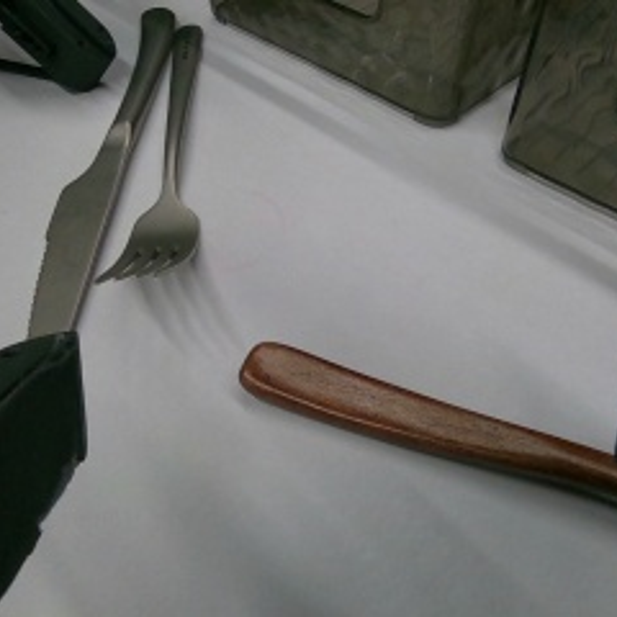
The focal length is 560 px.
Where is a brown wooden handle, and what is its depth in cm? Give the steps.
Pixel: (291, 379)
Endpoints: (447, 457), (462, 411)
Span in the image = sqrt((462 - 447)^2 + (457 - 411)^2) = 48 px
True span: about 1.2 cm
Depth = focal length * true span / span in the image = 560 * 1.2 / 48 = 14.0 cm
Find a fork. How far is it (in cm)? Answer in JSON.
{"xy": [163, 242], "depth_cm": 18.3}
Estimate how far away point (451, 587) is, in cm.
11.8
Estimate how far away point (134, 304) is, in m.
0.171
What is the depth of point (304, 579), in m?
0.120
